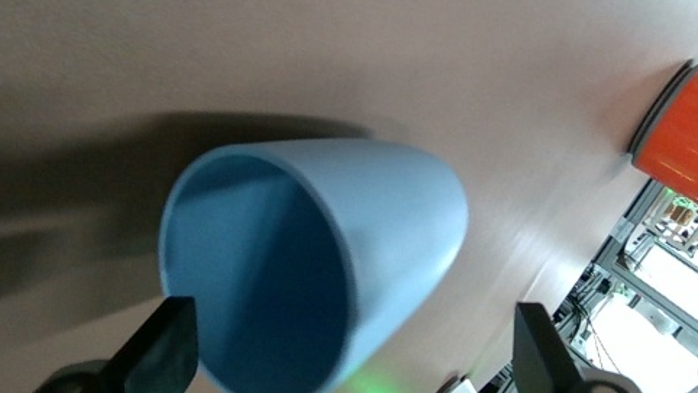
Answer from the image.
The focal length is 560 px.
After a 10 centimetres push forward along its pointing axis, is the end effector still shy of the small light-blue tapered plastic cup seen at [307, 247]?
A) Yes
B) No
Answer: B)
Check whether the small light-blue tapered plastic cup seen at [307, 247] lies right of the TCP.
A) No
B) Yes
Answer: A)
